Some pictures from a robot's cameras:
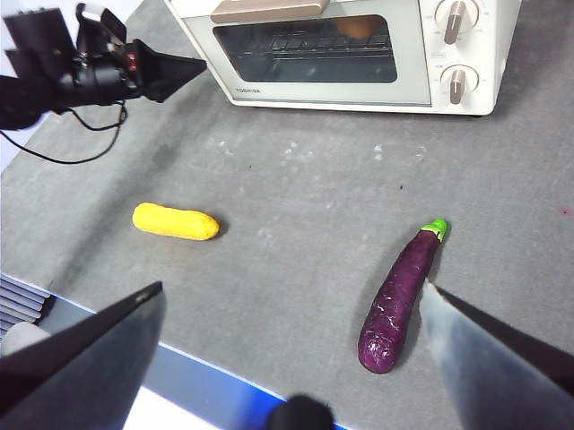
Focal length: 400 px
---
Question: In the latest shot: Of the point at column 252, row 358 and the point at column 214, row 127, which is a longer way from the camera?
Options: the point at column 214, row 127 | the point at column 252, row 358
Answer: the point at column 214, row 127

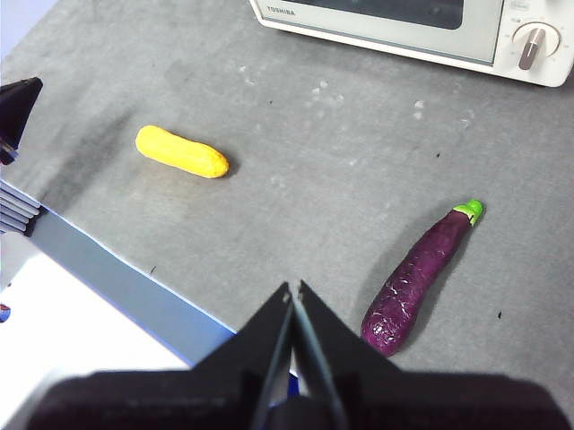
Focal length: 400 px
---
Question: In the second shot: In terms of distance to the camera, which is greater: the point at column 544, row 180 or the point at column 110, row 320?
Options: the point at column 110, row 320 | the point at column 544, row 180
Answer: the point at column 110, row 320

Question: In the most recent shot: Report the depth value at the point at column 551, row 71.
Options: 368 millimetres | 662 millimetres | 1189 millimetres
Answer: 368 millimetres

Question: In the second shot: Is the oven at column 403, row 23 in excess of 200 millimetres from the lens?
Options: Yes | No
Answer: Yes

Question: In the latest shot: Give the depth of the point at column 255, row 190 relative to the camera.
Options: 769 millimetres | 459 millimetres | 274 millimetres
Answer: 459 millimetres

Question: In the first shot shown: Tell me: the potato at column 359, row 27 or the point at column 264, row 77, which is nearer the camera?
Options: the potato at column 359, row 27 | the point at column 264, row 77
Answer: the potato at column 359, row 27

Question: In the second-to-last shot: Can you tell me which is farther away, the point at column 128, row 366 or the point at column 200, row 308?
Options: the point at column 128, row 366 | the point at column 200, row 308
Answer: the point at column 200, row 308

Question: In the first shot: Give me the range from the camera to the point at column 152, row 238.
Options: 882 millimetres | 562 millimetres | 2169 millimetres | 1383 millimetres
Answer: 562 millimetres

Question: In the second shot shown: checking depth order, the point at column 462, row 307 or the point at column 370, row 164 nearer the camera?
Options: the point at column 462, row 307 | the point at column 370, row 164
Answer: the point at column 462, row 307

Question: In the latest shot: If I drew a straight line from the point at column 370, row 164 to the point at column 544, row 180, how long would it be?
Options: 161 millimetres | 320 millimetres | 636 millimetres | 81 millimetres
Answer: 161 millimetres

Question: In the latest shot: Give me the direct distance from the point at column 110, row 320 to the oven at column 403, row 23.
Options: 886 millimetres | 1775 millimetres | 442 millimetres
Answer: 442 millimetres

